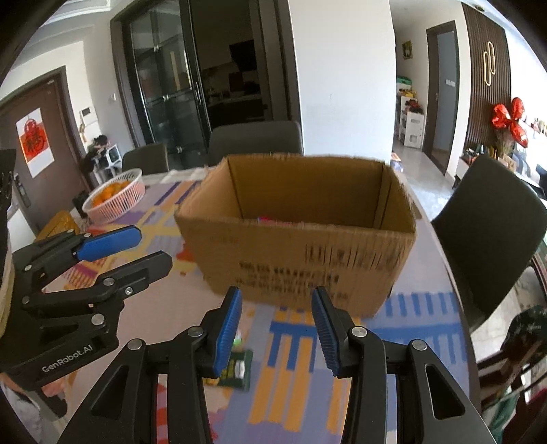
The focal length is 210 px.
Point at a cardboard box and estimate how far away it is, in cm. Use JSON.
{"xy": [276, 227], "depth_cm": 16.7}
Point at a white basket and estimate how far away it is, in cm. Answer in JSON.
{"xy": [128, 198], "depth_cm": 52.6}
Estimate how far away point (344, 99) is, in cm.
101.1
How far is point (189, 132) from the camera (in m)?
1.518
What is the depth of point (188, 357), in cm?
6.0
